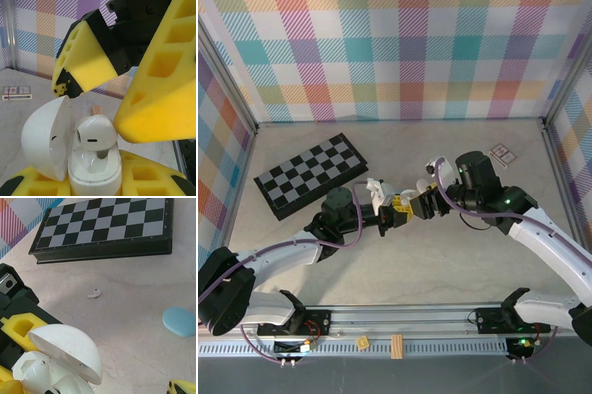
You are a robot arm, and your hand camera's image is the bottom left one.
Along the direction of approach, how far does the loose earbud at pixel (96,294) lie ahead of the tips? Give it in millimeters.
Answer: That'd be 338 mm.
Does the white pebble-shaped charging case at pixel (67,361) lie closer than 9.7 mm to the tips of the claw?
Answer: No.
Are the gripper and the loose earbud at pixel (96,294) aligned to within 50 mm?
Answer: No.
